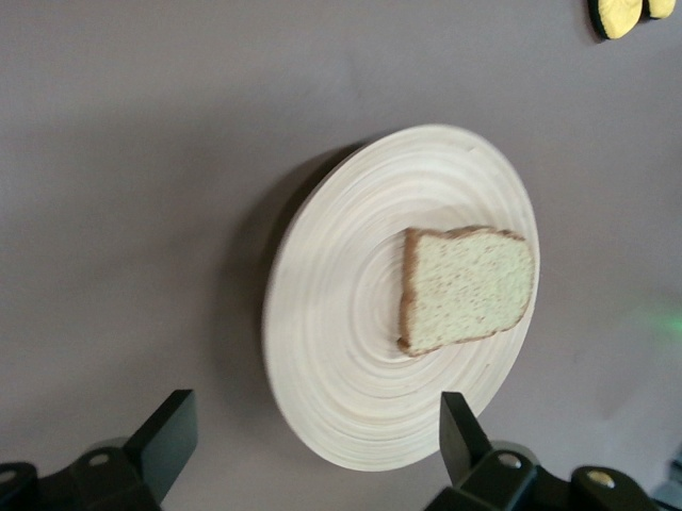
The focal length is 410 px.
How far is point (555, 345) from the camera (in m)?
0.569
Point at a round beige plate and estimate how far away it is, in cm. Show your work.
Location: (358, 399)
Edges: (341, 465), (459, 129)
Apparent size = sqrt((459 - 341)^2 + (465 - 129)^2) = 356 px
True size ≈ 29.8 cm
Depth = focal length * true size / apparent size = 410 * 29.8 / 356 = 34.3 cm
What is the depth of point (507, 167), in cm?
38.2
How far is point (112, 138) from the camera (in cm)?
24.8
